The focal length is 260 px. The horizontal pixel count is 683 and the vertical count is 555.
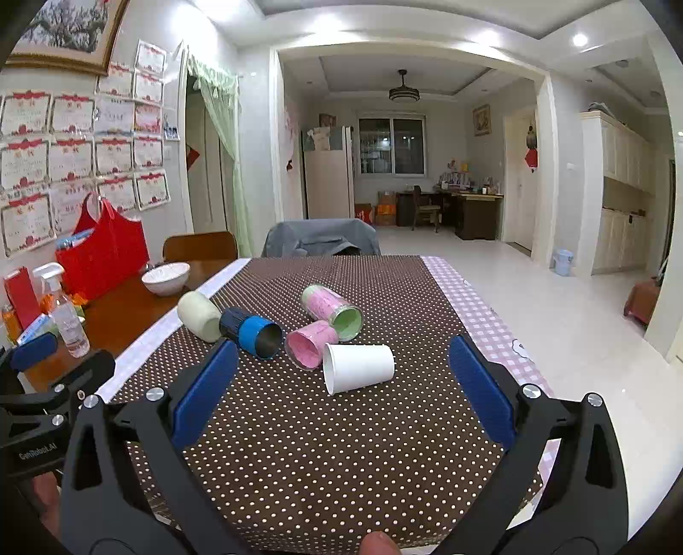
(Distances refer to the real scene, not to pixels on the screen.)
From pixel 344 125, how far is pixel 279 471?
5.295 m

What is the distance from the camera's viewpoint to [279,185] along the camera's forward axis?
2.446m

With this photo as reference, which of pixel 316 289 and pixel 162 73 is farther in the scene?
pixel 162 73

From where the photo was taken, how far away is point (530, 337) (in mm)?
1439

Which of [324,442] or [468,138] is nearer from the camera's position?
[324,442]

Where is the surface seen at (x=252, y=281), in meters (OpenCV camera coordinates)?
(-0.260, 0.051, 0.731)

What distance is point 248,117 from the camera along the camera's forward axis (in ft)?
7.226

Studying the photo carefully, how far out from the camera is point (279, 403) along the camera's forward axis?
0.314m

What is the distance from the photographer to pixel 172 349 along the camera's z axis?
1.352 ft

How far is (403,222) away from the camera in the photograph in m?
4.802

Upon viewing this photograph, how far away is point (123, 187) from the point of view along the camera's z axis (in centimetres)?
92.2

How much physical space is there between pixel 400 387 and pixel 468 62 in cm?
329.9

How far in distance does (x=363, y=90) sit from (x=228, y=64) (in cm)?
305.5

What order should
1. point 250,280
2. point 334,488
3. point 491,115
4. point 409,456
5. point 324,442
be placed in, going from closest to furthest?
point 334,488 → point 409,456 → point 324,442 → point 250,280 → point 491,115

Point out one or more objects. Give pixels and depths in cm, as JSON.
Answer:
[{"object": "blue cup", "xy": [252, 333], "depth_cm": 38.7}, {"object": "white paper cup", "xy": [358, 366], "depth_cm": 31.8}, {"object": "pink cup", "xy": [309, 343], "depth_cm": 38.1}]

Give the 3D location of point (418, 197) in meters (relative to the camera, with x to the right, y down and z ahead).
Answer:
(1.379, -1.206, 4.542)

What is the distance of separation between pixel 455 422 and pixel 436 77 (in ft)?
15.258

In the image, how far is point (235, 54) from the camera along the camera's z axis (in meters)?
1.884
